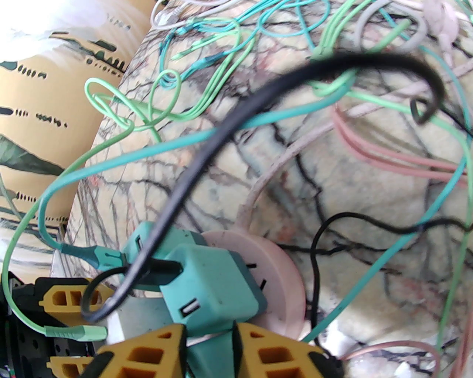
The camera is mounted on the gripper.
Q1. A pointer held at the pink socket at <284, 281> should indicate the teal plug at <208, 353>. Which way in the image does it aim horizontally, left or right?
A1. left

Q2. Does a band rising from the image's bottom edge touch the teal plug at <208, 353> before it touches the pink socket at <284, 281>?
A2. yes

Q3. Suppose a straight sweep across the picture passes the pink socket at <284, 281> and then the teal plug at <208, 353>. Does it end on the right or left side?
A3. left

